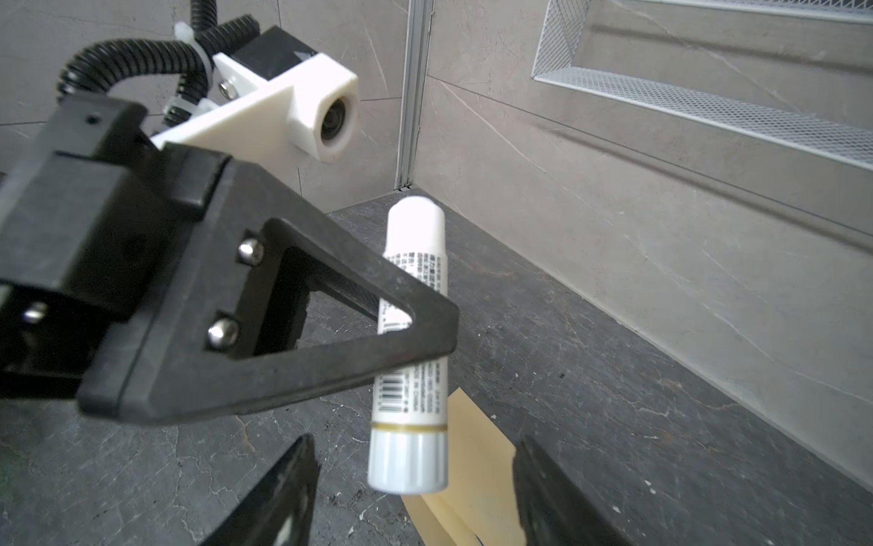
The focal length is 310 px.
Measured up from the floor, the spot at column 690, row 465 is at 0 millimetres.
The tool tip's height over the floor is 243 millimetres.
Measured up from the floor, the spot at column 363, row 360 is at 267 millimetres.
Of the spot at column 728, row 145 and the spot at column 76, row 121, the spot at column 76, row 121 is higher.
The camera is 341 millimetres above the floor.
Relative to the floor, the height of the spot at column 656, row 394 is 0 millimetres.
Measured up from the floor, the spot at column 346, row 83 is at 312 millimetres.
